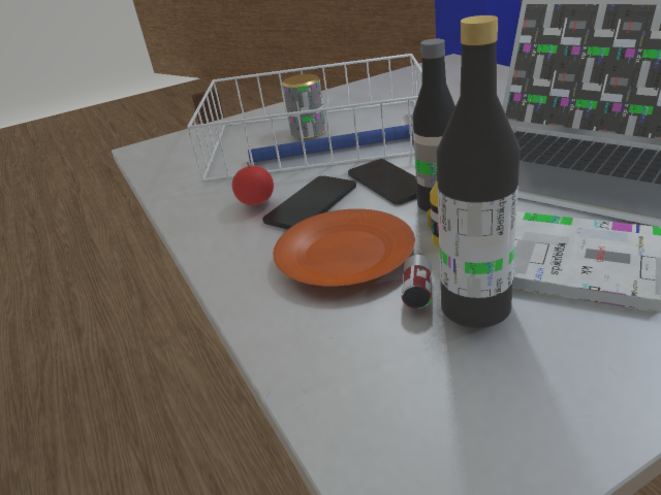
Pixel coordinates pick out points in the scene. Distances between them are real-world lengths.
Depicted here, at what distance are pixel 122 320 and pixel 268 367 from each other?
170.4cm

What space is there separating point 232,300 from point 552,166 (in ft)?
1.72

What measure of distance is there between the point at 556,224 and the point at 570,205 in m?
0.07

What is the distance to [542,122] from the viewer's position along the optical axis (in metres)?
0.97

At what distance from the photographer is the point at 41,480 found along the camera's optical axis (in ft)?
5.07

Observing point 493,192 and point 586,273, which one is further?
point 586,273

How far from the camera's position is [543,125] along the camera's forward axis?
3.187 ft

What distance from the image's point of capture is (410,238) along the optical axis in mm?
720

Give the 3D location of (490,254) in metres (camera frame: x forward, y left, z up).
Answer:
(0.536, -0.154, -0.007)

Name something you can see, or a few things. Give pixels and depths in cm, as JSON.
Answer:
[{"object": "can", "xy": [302, 99], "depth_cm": 106.6}, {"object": "phone", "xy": [310, 201], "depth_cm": 86.3}, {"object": "plate", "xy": [344, 246], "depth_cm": 74.8}, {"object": "book", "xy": [591, 260], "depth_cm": 63.2}]

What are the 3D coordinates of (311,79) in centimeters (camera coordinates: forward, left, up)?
(106.8, 3.6, 32.0)

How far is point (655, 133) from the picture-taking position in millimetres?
866

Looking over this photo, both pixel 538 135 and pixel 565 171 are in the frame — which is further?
pixel 538 135

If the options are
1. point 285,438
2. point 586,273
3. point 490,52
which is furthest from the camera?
point 586,273

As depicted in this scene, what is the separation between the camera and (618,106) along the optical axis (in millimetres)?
894

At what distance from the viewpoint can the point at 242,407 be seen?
1.67 meters

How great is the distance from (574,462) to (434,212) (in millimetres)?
346

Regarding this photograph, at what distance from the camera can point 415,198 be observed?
842 millimetres
